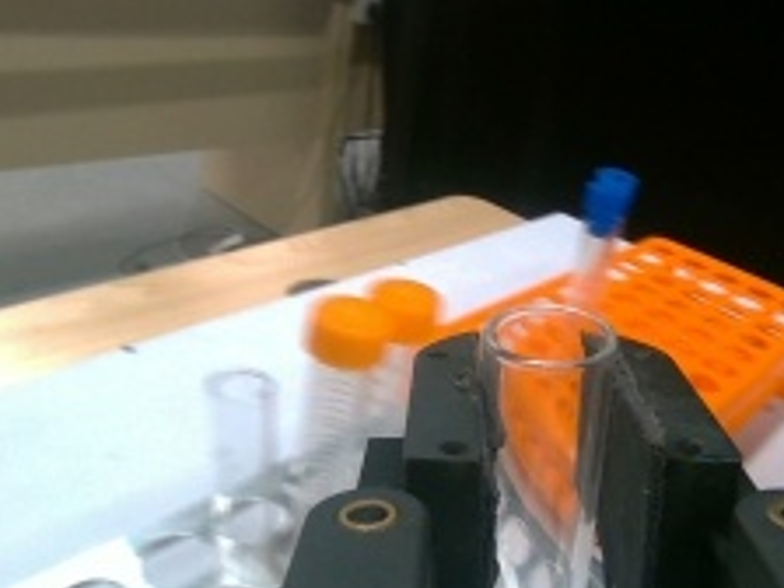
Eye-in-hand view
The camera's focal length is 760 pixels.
[request] how wide is the orange cap seen at (348,337), more than 4 cm? Reply YES or NO.
[reply] NO
[request] Judging from the image, how far is the orange cap seen at (348,337) from the blue cap seen at (610,194)? Answer in a sentence.
[reply] The distance from the orange cap seen at (348,337) to the blue cap seen at (610,194) is 17.0 cm.
[request] what is distance of the blue cap seen at (610,194) to the camera
Answer in a sentence.
[reply] The blue cap seen at (610,194) lies at roughly 31.4 cm from the camera.
